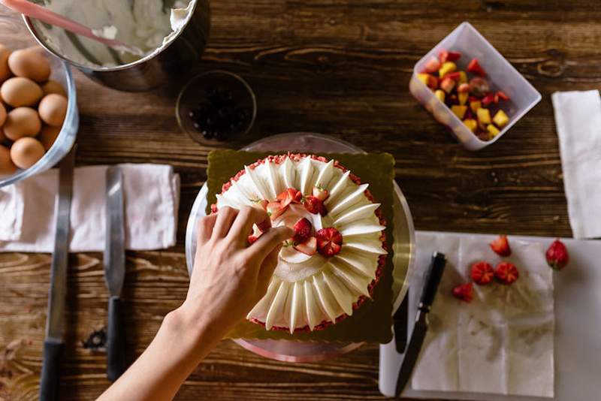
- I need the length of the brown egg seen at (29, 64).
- 0.060 m or so.
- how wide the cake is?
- 0.202 m
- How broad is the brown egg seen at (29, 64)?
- 0.039 m wide.
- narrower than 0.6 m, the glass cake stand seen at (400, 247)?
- yep
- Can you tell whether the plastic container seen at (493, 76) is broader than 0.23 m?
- nope
